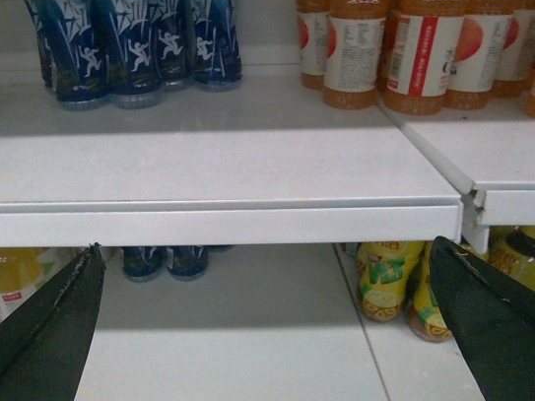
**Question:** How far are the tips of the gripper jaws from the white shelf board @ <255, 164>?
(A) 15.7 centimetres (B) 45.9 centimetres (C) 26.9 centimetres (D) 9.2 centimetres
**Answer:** (C) 26.9 centimetres

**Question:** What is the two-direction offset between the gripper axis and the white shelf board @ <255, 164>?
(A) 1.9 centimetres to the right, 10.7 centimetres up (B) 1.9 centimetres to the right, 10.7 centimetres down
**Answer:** (B) 1.9 centimetres to the right, 10.7 centimetres down

